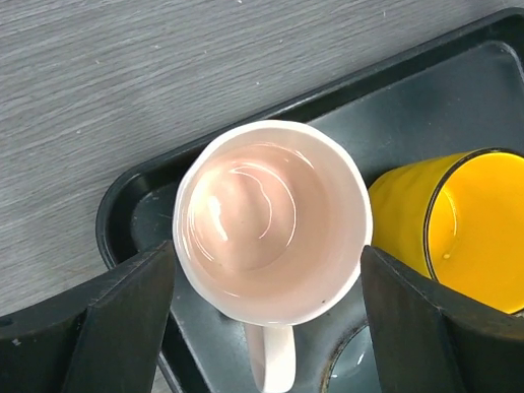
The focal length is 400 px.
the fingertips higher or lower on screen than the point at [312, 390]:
higher
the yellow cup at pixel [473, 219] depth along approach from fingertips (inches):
3
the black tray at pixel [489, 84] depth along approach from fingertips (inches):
7
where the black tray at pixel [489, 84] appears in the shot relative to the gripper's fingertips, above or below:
above
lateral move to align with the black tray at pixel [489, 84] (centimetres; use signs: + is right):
17
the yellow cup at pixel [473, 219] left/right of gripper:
right
